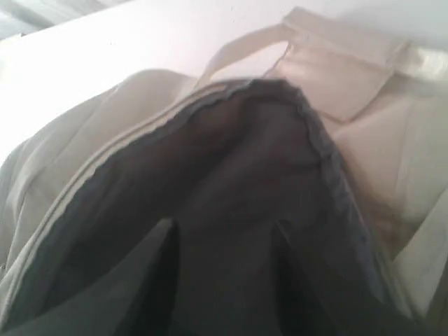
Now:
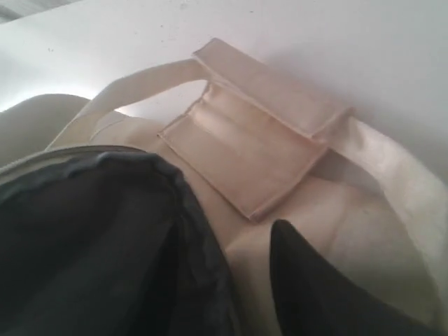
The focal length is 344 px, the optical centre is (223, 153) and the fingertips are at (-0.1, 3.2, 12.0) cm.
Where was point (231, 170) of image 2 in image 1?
[321, 95]
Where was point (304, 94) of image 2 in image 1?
[373, 36]
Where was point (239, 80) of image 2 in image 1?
[321, 33]
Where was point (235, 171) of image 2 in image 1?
[325, 95]
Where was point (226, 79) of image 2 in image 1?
[311, 33]
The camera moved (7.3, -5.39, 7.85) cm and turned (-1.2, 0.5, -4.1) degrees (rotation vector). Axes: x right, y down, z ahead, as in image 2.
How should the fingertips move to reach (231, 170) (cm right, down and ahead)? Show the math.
In image 1: (321, 95)
Lens distortion: small
Without the rotation = (321, 95) rotated by (1.2, -0.5, 4.1) degrees = (322, 95)
Shift in x = 322 − 231 = 91 px
Pixels from centre = 322 − 223 = 99 px
Depth = (focal length × move right − pixels from centre × move ahead) / shift = (344 × 7.3 − 99 × 7.85) / 91 = (2511.2 − 777.15) / 91 = 1734.05 / 91 = 19.1 cm
Right of the camera = (x − centre x) × depth / focal length = (231 − 223) × 19.1 / 344 = 0.4 cm
Down from the camera = (y − centre y) × depth / focal length = (170 − 153) × 19.1 / 344 = 0.9 cm
Offset = (right, down, depth) − fingertips = (0.4, 0.9, 19.1) − (-0.1, 3.2, 12.0) = (0.5, -2.3, 7.1) cm
If I closed now, would that point be between the fingertips? no
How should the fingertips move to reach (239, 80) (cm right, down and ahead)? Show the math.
In image 1: (321, 33)
Lens distortion: small
Without the rotation = (321, 33) rotated by (1.2, -0.5, 4.1) degrees = (327, 32)
Shift in x = 327 − 239 = 88 px
Pixels from centre = 327 − 223 = 104 px
Depth = (focal length × move right − pixels from centre × move ahead) / shift = (344 × 7.3 − 104 × 7.85) / 88 = (2511.2 − 816.4) / 88 = 1694.8 / 88 = 19.3 cm
Right of the camera = (x − centre x) × depth / focal length = (239 − 223) × 19.3 / 344 = 0.9 cm
Down from the camera = (y − centre y) × depth / focal length = (80 − 153) × 19.3 / 344 = -4.1 cm
Offset = (right, down, depth) − fingertips = (0.9, -4.1, 19.3) − (-0.1, 3.2, 12.0) = (1.0, -7.3, 7.3) cm
If I closed now, would that point be between the fingertips? no
